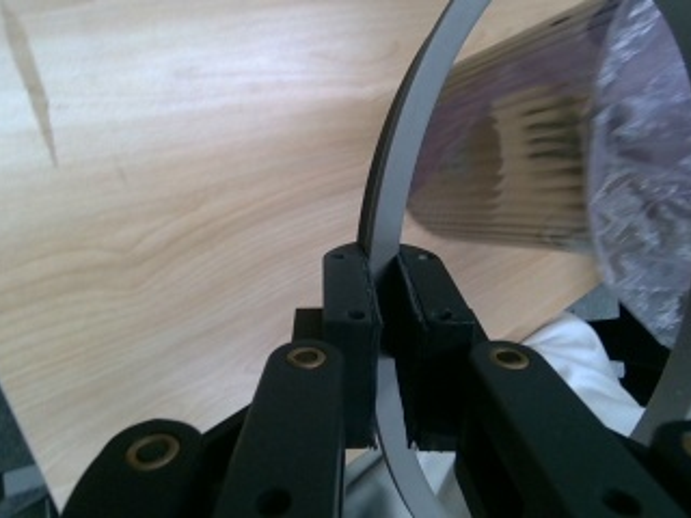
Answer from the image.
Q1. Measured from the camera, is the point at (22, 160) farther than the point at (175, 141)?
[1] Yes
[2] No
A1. [2]

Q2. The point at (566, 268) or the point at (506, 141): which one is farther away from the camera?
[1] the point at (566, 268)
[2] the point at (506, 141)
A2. [1]

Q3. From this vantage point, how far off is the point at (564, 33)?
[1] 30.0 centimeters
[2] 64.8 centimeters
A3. [1]

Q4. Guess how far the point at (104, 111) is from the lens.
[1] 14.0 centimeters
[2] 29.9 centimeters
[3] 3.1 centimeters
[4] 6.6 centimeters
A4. [2]

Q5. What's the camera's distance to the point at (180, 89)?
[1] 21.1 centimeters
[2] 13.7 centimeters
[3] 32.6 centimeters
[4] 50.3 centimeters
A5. [3]

